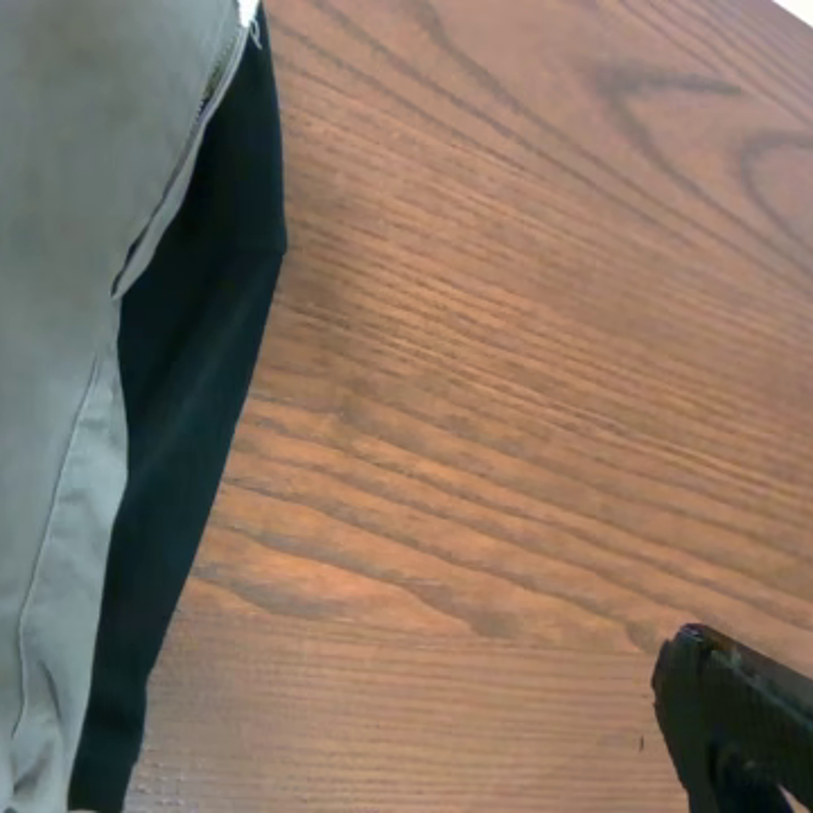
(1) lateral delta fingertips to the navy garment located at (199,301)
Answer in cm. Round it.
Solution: left by 4
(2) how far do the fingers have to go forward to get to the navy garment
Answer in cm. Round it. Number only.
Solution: 15
